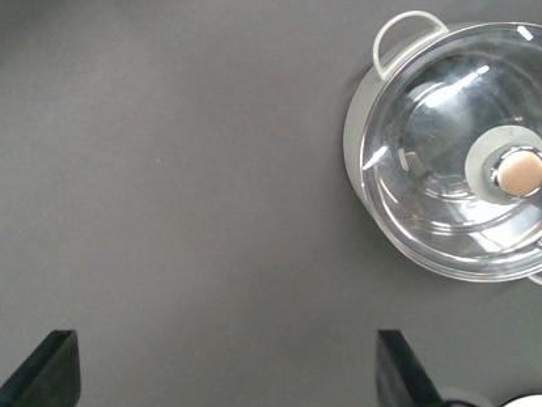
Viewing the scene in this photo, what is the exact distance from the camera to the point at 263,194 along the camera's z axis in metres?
0.62

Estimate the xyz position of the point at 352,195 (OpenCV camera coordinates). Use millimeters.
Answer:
(98, -10, 614)

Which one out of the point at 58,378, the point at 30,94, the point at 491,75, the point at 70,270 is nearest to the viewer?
the point at 58,378

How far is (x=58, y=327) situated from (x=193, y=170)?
28.7 cm

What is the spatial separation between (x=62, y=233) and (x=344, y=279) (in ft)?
1.19

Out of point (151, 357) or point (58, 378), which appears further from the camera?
point (151, 357)

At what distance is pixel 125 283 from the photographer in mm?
653

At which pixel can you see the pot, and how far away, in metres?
[490, 169], 0.427 metres

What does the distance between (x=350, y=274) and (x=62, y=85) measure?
418mm

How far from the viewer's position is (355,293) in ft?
2.13

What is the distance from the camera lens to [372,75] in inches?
20.47

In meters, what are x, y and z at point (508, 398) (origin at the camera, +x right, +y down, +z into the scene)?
(0.309, 0.253, 0.687)

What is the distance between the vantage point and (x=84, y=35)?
566mm

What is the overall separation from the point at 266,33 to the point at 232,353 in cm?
40.9

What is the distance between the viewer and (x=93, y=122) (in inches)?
23.40

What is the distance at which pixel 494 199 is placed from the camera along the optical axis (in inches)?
17.21

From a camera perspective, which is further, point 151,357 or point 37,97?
point 151,357

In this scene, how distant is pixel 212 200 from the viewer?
0.62 m
